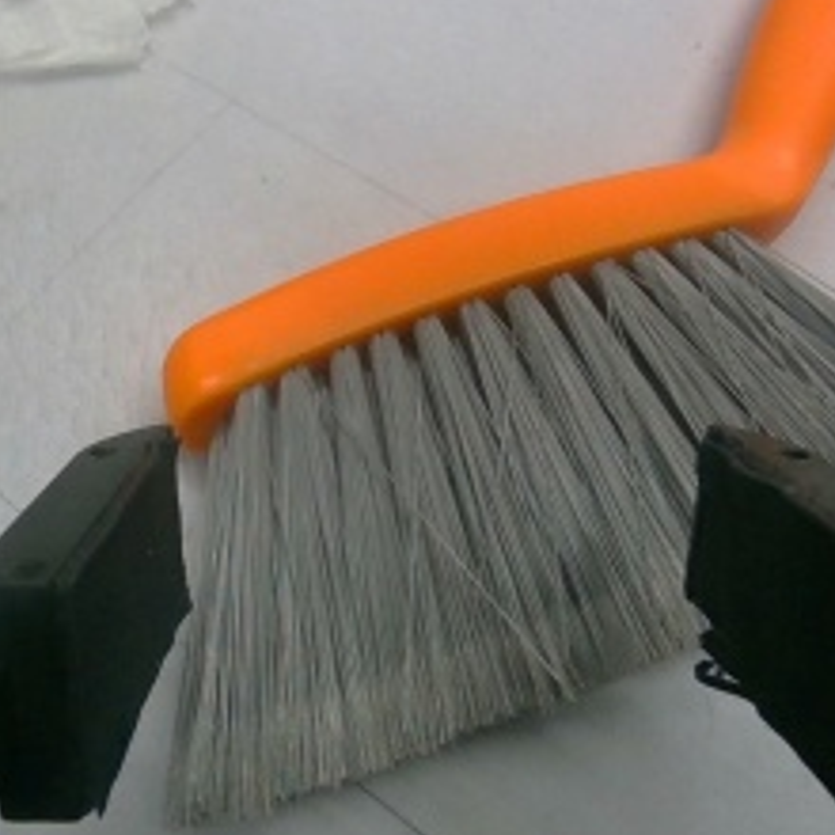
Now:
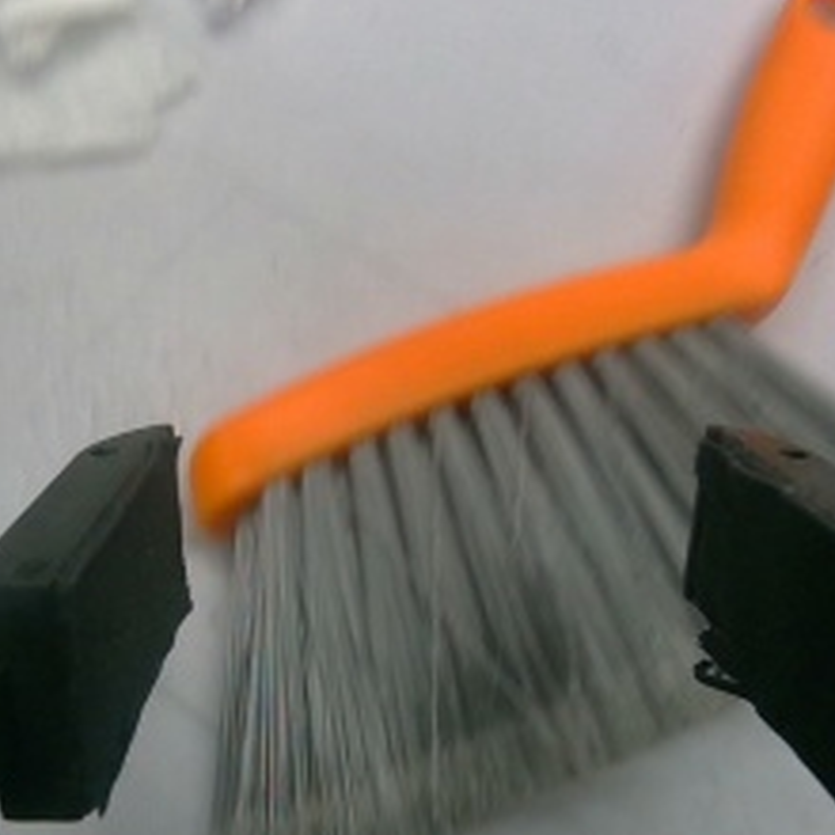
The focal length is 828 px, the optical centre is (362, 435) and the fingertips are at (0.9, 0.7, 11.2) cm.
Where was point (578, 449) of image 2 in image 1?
[573, 360]
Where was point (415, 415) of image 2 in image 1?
[401, 323]
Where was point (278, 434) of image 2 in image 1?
[258, 340]
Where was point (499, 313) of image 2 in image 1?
[493, 221]
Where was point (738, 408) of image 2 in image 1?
[750, 317]
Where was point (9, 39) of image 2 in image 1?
out of view
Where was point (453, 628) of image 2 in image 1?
[433, 533]
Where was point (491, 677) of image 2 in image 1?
[473, 586]
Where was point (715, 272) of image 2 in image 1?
[728, 184]
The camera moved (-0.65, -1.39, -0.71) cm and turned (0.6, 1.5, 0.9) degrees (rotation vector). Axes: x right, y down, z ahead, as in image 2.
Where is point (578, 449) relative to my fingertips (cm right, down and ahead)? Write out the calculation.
In image 1: (573, 360)
Lens distortion: small
Without the rotation = (573, 360) rotated by (-0.6, -1.5, -0.9) degrees = (549, 366)
Parallax in y = 366 - 449 = -83 px
Pixels from centre = 366 - 435 = -69 px
Depth = (focal length * move down - pixels from centre * move ahead) / parallax = (828 * (-1.39) - (-69) * (-0.71)) / (-83) = (-1150.92 - 48.99) / (-83) = -1199.91 / (-83) = 14.5 cm
Right of the camera = (x - centre x) * depth / focal length = (578 - 362) * 14.5 / 828 = 3.8 cm
Down from the camera = (y - centre y) * depth / focal length = (449 - 435) * 14.5 / 828 = 0.2 cm
From the fingertips = (right, down, depth) - fingertips = (3.8, 0.2, 14.5) - (0.9, 0.7, 11.2) = (2.9, -0.5, 3.3) cm
Is that point where the fingertips would close? no
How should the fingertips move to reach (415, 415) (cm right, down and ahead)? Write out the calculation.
In image 1: (401, 323)
Lens distortion: small
Without the rotation = (401, 323) rotated by (-0.6, -1.5, -0.9) degrees = (378, 331)
Parallax in y = 331 - 415 = -84 px
Pixels from centre = 331 - 435 = -104 px
Depth = (focal length * move down - pixels from centre * move ahead) / parallax = (828 * (-1.39) - (-104) * (-0.71)) / (-84) = (-1150.92 - 73.84) / (-84) = -1224.76 / (-84) = 14.6 cm
Right of the camera = (x - centre x) * depth / focal length = (415 - 362) * 14.6 / 828 = 0.9 cm
Down from the camera = (y - centre y) * depth / focal length = (415 - 435) * 14.6 / 828 = -0.4 cm
From the fingertips = (right, down, depth) - fingertips = (0.9, -0.4, 14.6) - (0.9, 0.7, 11.2) = (0.0, -1.1, 3.4) cm
Is that point where the fingertips would close? no
